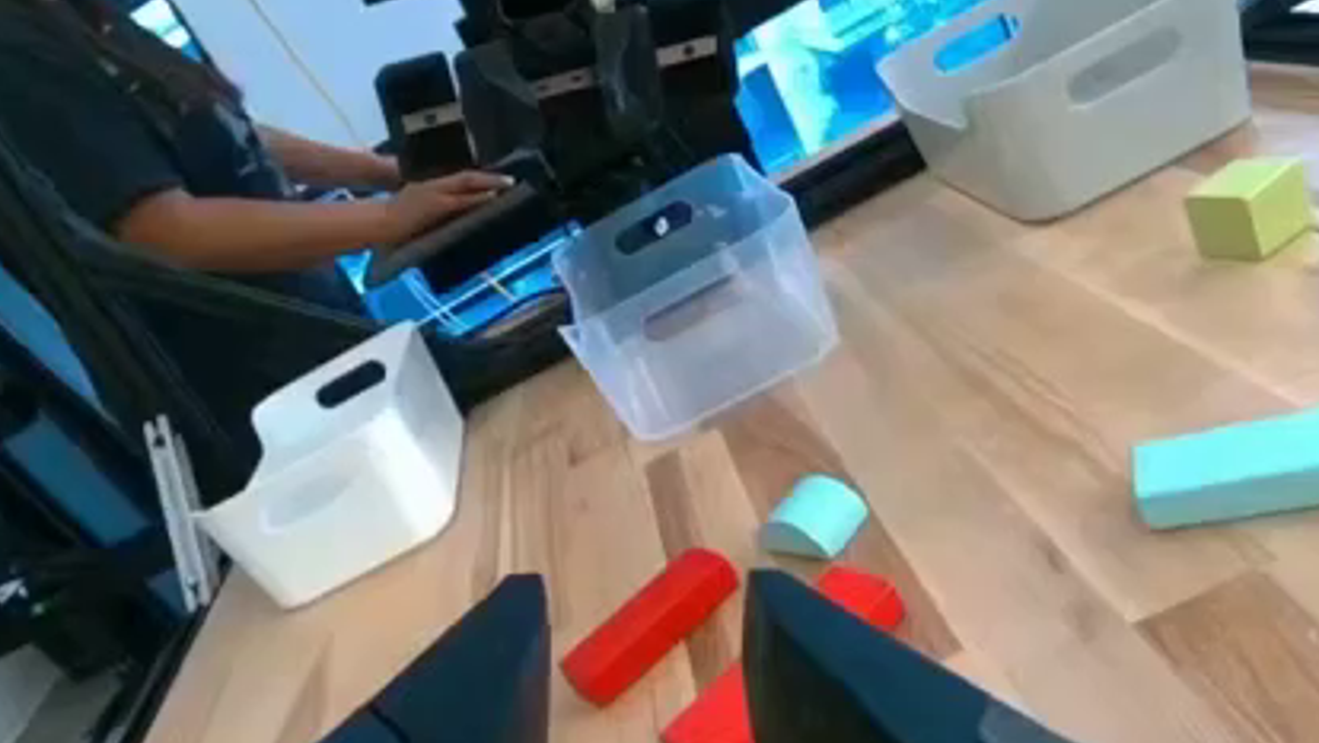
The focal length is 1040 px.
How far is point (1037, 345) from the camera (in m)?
0.45
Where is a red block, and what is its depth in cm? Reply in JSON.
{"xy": [670, 607], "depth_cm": 39.8}
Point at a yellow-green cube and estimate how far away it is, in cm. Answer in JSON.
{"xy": [1250, 208], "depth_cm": 40.8}
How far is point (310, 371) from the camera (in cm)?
78.6
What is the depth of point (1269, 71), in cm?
56.5
